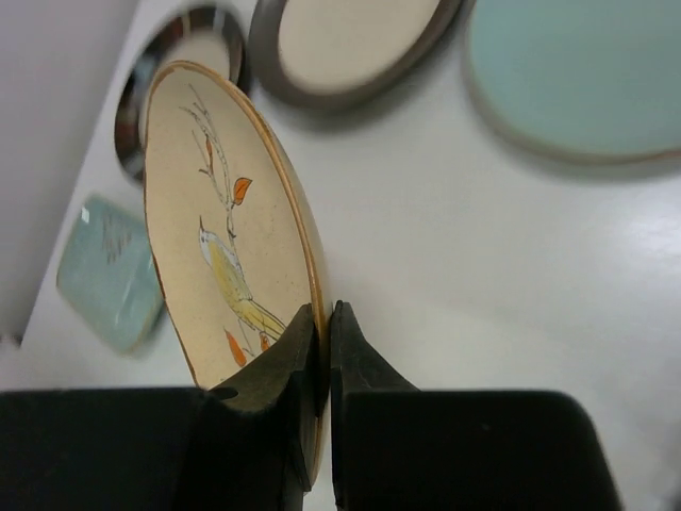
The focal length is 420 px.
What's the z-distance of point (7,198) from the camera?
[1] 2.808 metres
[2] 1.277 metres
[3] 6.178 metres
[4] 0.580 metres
4
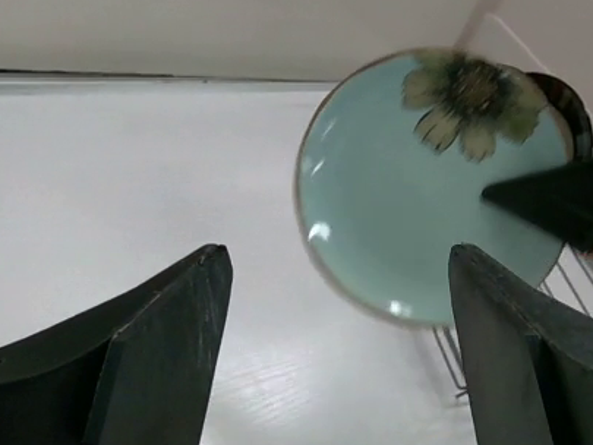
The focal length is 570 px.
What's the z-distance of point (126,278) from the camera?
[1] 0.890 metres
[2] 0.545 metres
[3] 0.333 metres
2
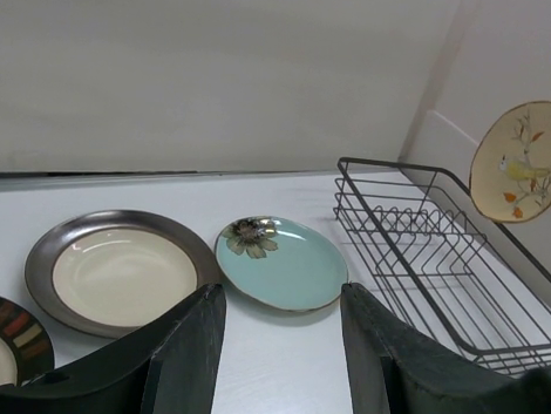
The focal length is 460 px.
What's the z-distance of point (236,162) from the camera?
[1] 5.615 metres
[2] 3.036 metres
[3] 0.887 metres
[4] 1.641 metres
3
